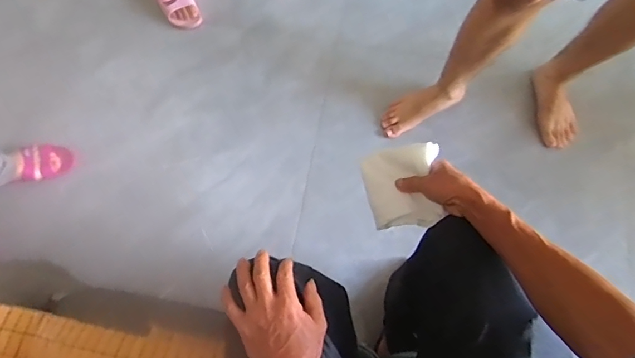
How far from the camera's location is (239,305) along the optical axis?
0.547 meters

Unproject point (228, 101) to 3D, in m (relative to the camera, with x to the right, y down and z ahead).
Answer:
(-0.249, -0.218, 1.253)

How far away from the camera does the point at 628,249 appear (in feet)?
3.728

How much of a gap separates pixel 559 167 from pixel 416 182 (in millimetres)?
665

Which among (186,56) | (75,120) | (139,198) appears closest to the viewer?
(139,198)

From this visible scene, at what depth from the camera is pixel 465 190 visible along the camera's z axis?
1.948 ft

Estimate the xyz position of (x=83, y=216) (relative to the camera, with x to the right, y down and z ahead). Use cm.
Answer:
(-54.8, 8.7, 104.6)

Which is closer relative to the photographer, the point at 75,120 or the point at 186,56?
the point at 75,120

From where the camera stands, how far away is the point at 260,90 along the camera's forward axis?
1.264m

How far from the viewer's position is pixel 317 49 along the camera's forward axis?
4.246 ft

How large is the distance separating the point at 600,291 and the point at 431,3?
108.2 centimetres

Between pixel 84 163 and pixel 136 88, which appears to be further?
pixel 136 88

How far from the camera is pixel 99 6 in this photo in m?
1.349

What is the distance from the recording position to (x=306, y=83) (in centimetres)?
124.0

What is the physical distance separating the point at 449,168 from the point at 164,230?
707mm

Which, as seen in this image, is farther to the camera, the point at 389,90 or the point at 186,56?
the point at 186,56

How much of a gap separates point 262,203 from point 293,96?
0.321 meters

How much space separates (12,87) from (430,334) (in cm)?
120.2

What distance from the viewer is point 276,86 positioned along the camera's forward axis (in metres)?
1.259

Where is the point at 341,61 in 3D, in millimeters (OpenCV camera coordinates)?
(66, -326, 1242)

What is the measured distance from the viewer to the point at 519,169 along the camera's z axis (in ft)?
3.831

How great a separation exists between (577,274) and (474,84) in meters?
0.683

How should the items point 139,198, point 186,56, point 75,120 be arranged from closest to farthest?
point 139,198 → point 75,120 → point 186,56
